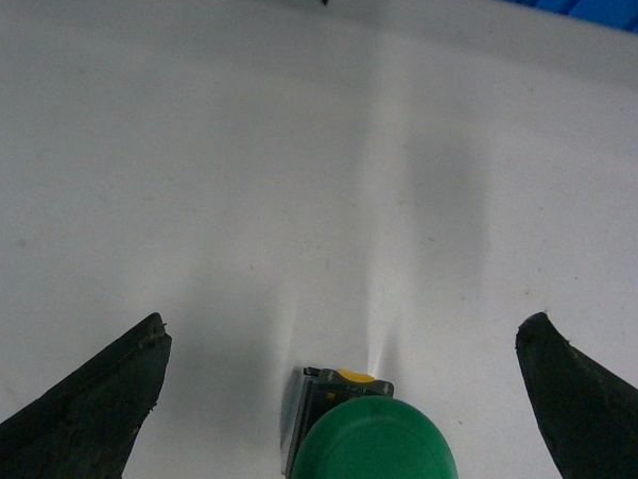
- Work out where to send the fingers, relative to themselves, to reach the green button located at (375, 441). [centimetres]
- right by 0.5 centimetres, then down by 1.0 centimetres, then back by 2.2 centimetres
